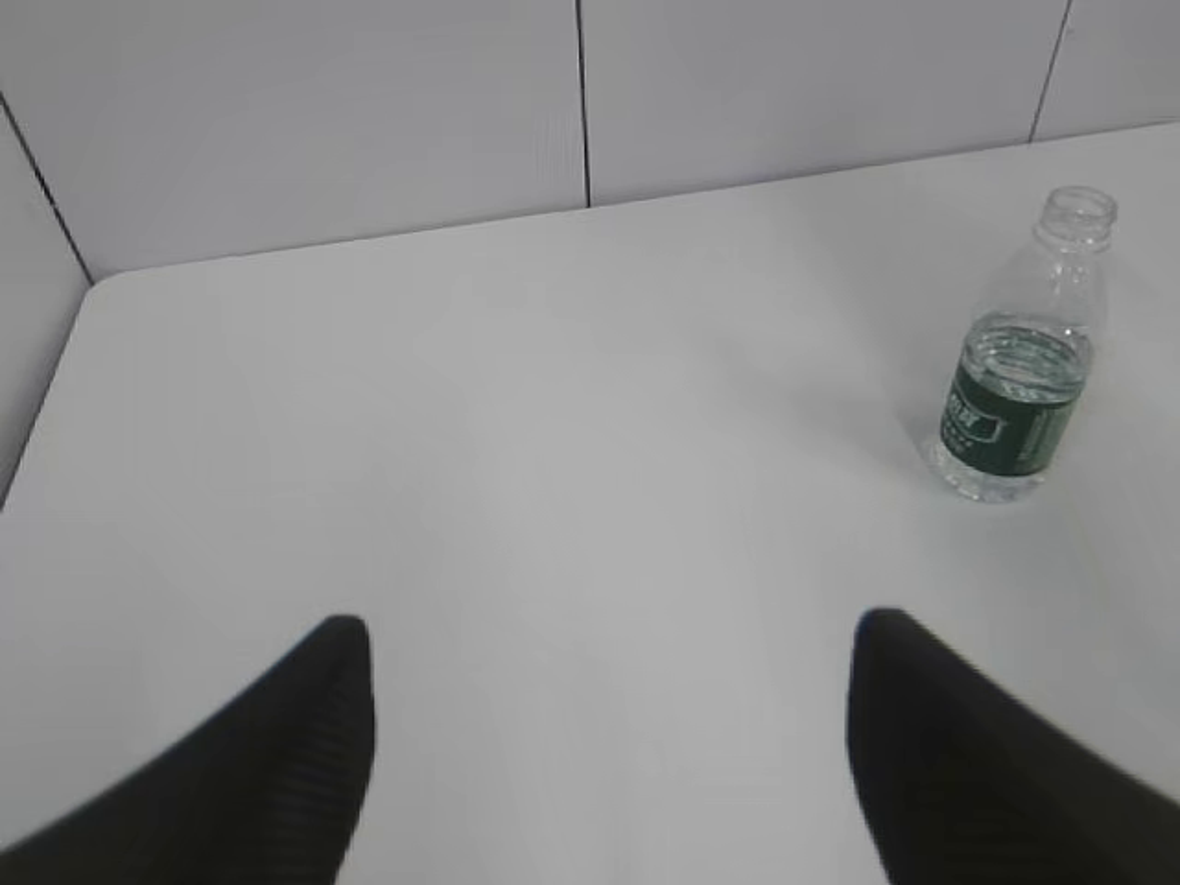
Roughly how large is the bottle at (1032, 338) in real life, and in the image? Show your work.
Physical size ≈ 16.9 cm
Opposite edges: (977, 498), (1085, 188)
Size in the image = √((1085 − 977)² + (498 − 188)²) = 328 px
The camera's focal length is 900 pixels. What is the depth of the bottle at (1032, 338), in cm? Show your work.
Distance = focal length × physical size / size in the image = 900 × 16.9 / 328 = 46.4 cm
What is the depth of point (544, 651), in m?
0.442
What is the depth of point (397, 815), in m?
0.387
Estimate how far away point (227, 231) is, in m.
0.706
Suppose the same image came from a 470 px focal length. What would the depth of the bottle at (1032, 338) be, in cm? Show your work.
Distance = focal length × physical size / size in the image = 470 × 16.9 / 328 = 24.2 cm
